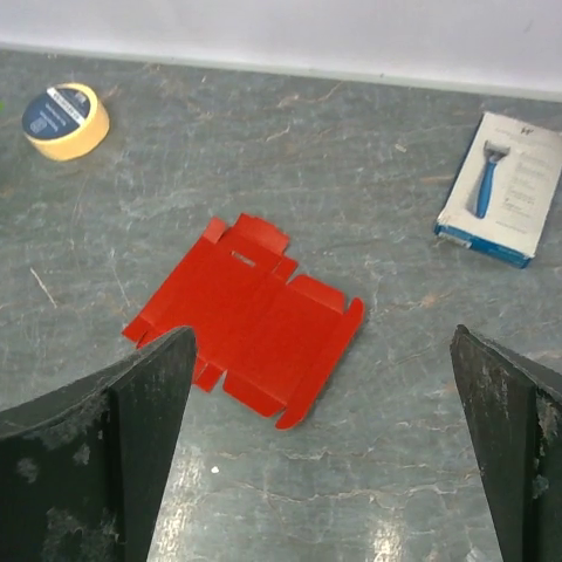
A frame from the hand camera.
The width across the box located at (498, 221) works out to one hundred ten millimetres.
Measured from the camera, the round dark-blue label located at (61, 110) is six hundred seventeen millimetres away.
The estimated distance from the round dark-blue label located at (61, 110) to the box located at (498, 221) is five hundred ninety millimetres.
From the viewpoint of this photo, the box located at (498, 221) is five hundred twenty-five millimetres away.
